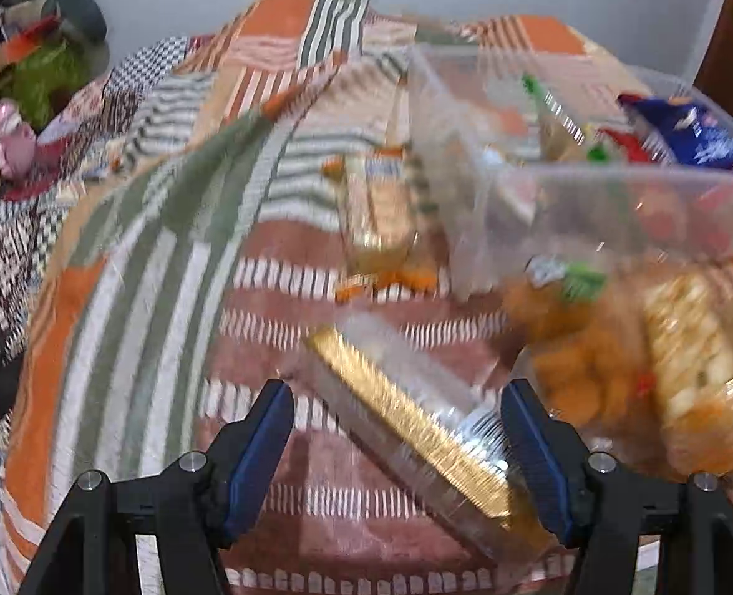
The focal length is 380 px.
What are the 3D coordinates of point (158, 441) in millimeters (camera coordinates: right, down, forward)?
(-100, 68, 153)

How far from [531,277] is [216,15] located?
1599 mm

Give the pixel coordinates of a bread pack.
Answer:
(730, 377)

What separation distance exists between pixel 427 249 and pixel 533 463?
135mm

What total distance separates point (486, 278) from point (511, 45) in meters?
0.595

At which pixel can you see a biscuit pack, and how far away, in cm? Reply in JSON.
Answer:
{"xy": [380, 221], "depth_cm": 19.7}

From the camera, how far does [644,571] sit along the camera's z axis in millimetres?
87

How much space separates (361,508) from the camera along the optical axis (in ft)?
0.435

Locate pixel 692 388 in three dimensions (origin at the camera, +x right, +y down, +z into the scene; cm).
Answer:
(10.2, 3.0, 8.7)

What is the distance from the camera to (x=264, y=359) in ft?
0.553

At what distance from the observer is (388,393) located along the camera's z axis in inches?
5.04

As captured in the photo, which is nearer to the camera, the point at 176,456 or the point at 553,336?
the point at 553,336

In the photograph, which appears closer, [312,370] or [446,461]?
[446,461]

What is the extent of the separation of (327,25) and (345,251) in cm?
52.6

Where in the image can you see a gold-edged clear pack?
(418, 433)

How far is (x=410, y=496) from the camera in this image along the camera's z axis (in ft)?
0.438

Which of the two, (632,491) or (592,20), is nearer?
(632,491)

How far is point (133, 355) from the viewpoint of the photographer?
16.9 cm

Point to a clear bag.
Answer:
(580,371)

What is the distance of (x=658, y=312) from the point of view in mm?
113

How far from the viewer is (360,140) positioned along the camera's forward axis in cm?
27.0
